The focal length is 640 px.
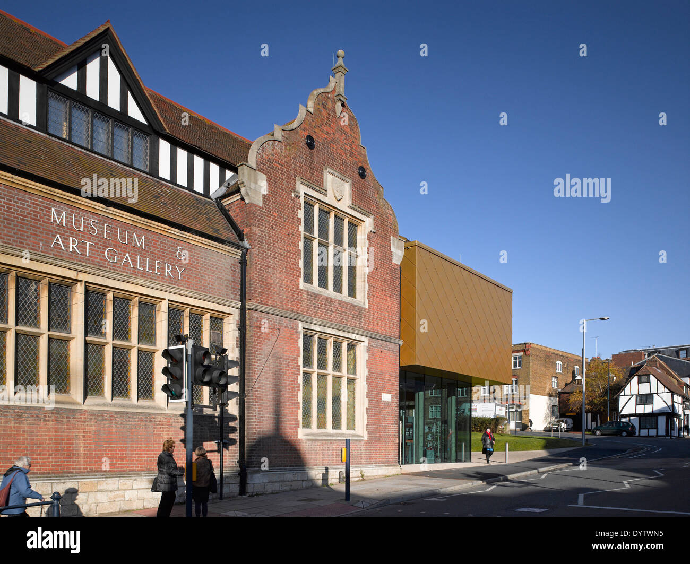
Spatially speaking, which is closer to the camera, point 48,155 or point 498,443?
point 48,155

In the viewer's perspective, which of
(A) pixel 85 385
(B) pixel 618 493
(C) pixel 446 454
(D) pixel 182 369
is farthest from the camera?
(C) pixel 446 454

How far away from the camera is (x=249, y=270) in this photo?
17.5 metres

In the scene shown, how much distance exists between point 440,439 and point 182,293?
1762 centimetres

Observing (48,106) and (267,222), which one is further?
(267,222)

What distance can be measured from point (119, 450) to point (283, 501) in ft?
13.7

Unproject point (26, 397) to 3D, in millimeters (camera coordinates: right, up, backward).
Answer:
(-6167, -2239, -12445)

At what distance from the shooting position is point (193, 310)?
1627cm

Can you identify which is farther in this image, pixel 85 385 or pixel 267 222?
pixel 267 222

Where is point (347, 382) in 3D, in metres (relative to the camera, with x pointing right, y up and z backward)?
(0.08, -3.22, -20.62)

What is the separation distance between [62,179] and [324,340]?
9.23 m

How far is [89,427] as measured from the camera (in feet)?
43.8

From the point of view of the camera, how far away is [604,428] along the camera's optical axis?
65125mm

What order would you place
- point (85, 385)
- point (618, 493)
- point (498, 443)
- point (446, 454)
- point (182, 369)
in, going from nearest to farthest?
point (182, 369) < point (85, 385) < point (618, 493) < point (446, 454) < point (498, 443)

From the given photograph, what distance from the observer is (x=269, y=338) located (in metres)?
17.7

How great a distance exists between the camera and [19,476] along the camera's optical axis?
382 inches

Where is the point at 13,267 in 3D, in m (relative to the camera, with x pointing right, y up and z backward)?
(-6.43, 0.29, -12.46)

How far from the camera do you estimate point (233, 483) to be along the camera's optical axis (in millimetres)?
16266

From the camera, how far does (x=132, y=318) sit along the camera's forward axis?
582 inches

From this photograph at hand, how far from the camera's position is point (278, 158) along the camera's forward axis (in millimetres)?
18766

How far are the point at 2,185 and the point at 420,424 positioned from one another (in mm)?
20267

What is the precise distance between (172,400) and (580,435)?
58.5 m

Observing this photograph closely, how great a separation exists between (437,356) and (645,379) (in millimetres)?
57003
